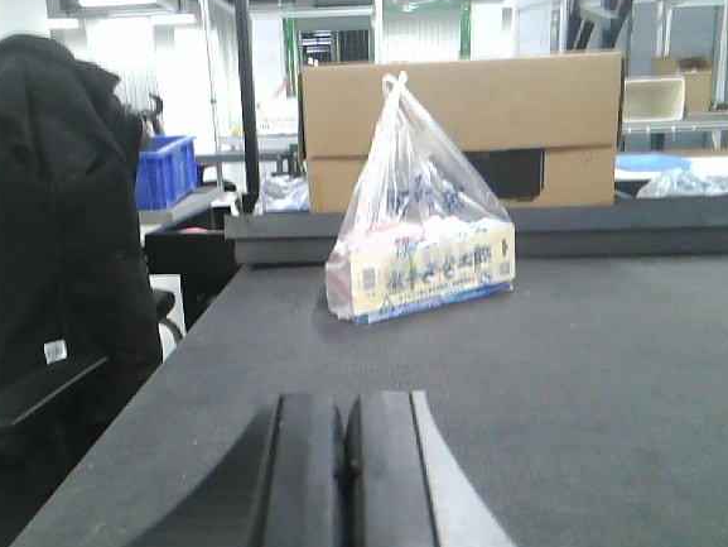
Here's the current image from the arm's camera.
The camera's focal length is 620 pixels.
[INFO] how much farther point [714, 308] is than point [444, 476] (meters): 0.608
[INFO] range to the chair at [33, 403] (meters): 0.749
[INFO] est. distance the chair at [33, 403] to point [610, 512] (meters): 0.662
[INFO] point [3, 105] camera range (meters): 0.905
[INFO] farther item, point [610, 512] vs point [495, 432]: point [495, 432]
[INFO] point [97, 207] depth from viewpoint (meters): 0.946
[INFO] depth to point [303, 528] (meters): 0.074
